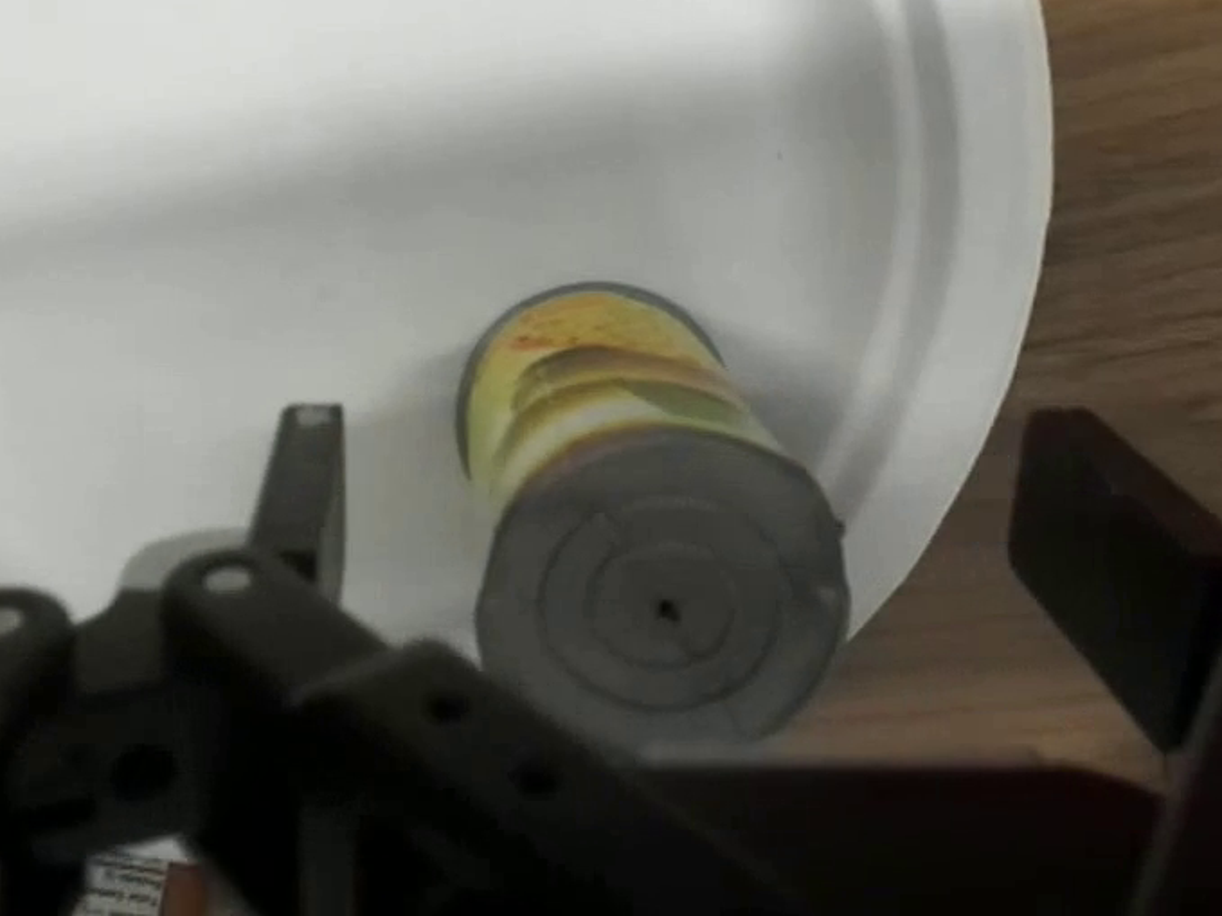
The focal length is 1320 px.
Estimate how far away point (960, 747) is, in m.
0.242
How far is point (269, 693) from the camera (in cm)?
9.8
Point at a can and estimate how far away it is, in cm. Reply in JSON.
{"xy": [659, 621], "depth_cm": 15.6}
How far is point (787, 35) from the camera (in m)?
0.197
